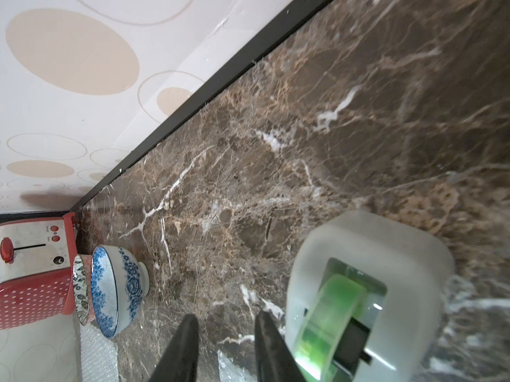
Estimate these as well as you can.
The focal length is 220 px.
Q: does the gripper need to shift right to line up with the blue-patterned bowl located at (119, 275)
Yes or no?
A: No
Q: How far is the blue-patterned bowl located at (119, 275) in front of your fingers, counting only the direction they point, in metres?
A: 0.143 m
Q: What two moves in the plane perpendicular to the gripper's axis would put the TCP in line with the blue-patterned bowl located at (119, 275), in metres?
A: Left: 0.134 m, down: 0.116 m
